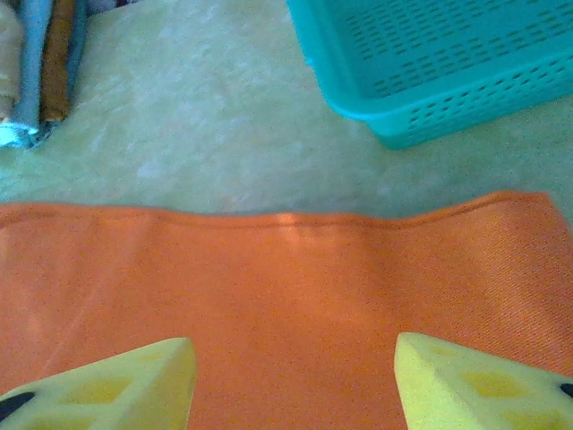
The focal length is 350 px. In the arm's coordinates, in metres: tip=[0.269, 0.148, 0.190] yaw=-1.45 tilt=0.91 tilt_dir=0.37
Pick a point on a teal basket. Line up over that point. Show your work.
Teal basket: at (424, 71)
Where the gripper would land: (373, 366)
Gap right in the image ≈ 0.078 m
Gap up in the image ≈ 0.248 m
Image right, in the arm's axes = (cos(yaw), sin(yaw)) = (cos(-1.45), sin(-1.45)) = (0.121, -0.993)
Image up, in the arm's axes = (-sin(yaw), cos(yaw)) = (0.993, 0.121)
Move = gap right × image right + gap up × image up = 0.078 × (0.121, -0.993) + 0.248 × (0.993, 0.121) = (0.256, -0.047) m
Goal = tip + move = (0.269, 0.148) + (0.256, -0.047) = (0.525, 0.101) m
Length of the move = √(0.256² + (-0.047)²) = 0.260 m
Lined up before moving (within 0.02 m)? 0.260 ≥ 0.02, so no
